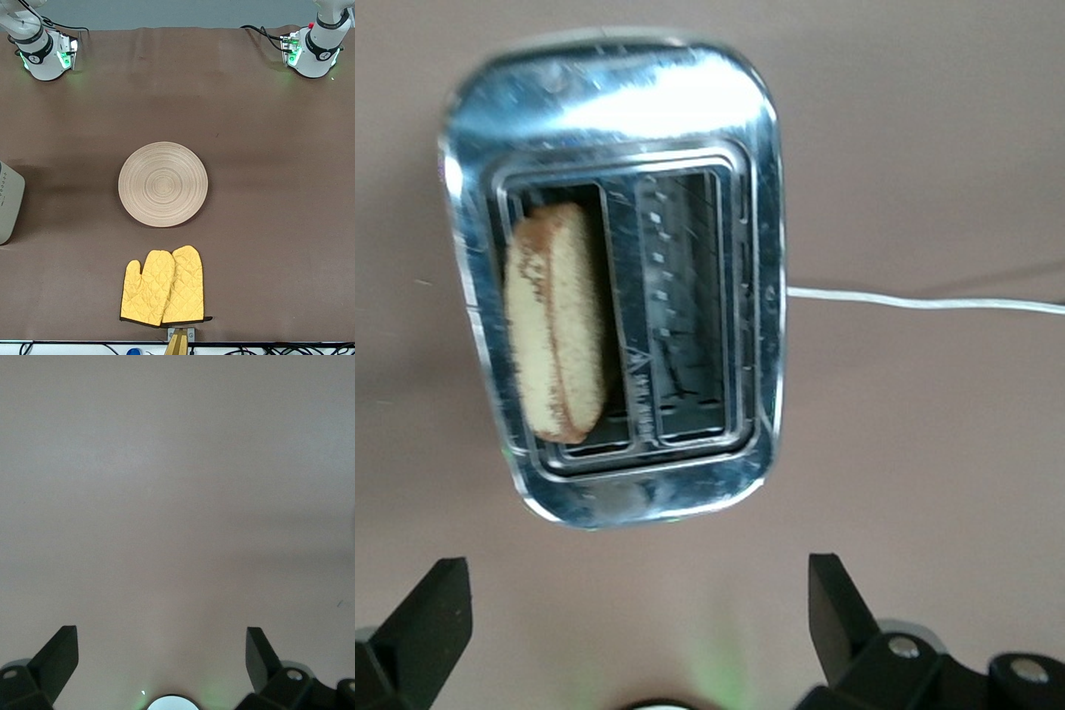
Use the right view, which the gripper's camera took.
| the bread at x=559, y=324 sideways correction | left: 4 cm |
| fingertip plane to the bread at x=559, y=324 | 9 cm |
| EE-frame vertical error the bread at x=559, y=324 | up: 6 cm |
